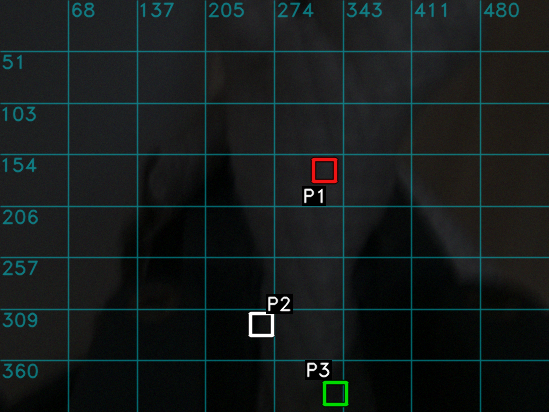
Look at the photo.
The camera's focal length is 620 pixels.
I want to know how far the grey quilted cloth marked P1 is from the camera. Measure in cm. ~7.7 centimeters
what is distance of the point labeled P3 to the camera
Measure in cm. ~8.2 centimeters
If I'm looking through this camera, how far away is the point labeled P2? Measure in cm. ~8.3 centimeters
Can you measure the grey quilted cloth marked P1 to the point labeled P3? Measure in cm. ~2.9 centimeters
